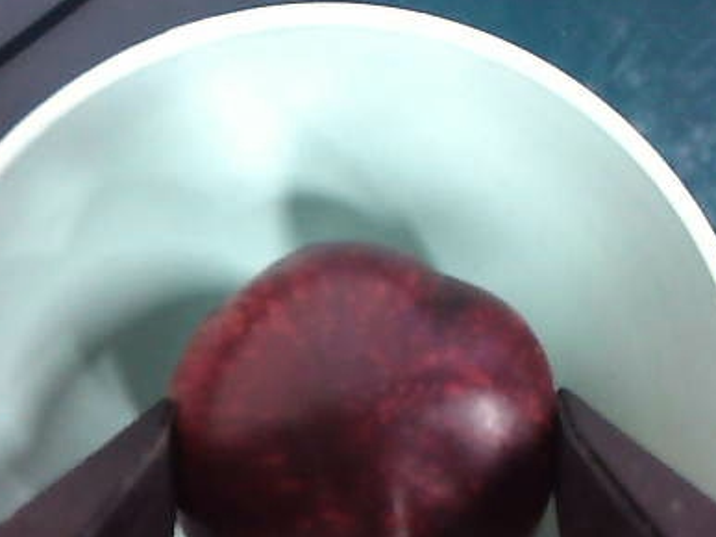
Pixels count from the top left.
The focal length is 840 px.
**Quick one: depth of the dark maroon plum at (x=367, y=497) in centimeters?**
10.3 centimetres, roughly.

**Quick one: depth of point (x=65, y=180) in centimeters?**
12.7 centimetres, roughly.

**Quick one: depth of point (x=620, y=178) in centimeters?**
12.8 centimetres, roughly.

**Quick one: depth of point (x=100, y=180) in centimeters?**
13.3 centimetres, roughly.

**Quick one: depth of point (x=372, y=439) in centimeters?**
10.4 centimetres, roughly.

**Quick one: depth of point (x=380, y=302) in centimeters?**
11.3 centimetres, roughly.

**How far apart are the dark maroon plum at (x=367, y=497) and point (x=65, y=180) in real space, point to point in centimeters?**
That's roughly 6.5 centimetres.

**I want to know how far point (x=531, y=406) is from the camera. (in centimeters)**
The depth is 11.0 centimetres.

